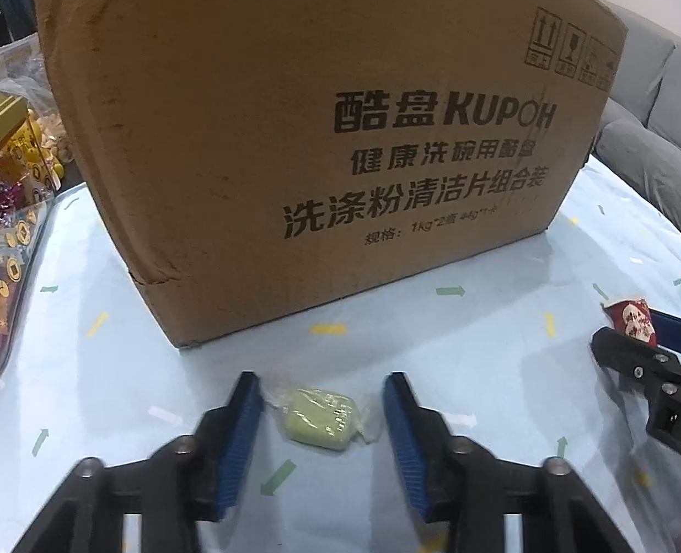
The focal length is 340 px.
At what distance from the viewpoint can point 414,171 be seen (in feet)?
0.356

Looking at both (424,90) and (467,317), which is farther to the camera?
(467,317)

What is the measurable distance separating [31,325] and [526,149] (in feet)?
0.856

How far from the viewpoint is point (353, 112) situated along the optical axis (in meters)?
0.083

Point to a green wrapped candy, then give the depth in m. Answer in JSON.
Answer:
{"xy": [322, 417], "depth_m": 0.108}

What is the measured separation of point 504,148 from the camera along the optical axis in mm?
117

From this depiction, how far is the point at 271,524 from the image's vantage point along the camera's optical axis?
0.284 feet

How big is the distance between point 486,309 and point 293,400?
0.099 m

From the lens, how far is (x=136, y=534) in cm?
7.6

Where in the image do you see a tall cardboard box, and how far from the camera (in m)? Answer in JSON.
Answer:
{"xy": [315, 130], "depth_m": 0.083}

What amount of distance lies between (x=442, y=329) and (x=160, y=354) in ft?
0.401

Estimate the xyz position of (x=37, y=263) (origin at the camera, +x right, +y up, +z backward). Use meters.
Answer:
(-0.199, 0.013, -0.157)

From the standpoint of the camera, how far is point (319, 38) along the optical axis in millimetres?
64

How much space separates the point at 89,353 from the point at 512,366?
7.52 inches

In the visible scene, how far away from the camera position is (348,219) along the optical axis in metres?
0.113

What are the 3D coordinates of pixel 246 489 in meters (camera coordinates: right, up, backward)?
(-0.031, -0.071, -0.094)

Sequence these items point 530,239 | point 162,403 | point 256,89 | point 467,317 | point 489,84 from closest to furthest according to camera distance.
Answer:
1. point 256,89
2. point 489,84
3. point 162,403
4. point 467,317
5. point 530,239

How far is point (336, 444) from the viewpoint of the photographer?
0.104m

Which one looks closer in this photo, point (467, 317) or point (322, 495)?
point (322, 495)
